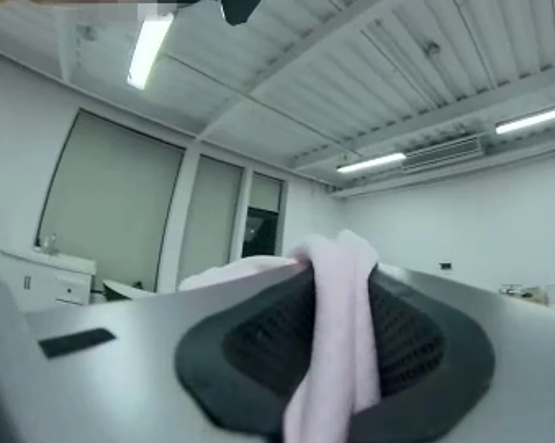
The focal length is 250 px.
Q1. How long would a straight line from the surface at <495, 183> to the surface at <459, 79> be? [feet] Reply in plain English.
A1. Straight-line distance, the surface at <495, 183> to the surface at <459, 79>: 6.8ft.

Q2. Which object, the surface at <354, 218> or the surface at <388, 134>, has more distance to the camera? Reply in plain English.
A2. Between the surface at <388, 134> and the surface at <354, 218>, the one that lies farther from the camera is the surface at <354, 218>.

Q3. What's the depth of the surface at <344, 18> in this frame? [feet] Reply in plain English.
A3. By my estimate, the surface at <344, 18> is 4.1ft from the camera.

Q4. Which is at less depth: the surface at <383, 43> or the surface at <495, 183>? Reply in plain English.
A4. Looking at the surface at <383, 43> and the surface at <495, 183>, the camera sits closer to the surface at <383, 43>.

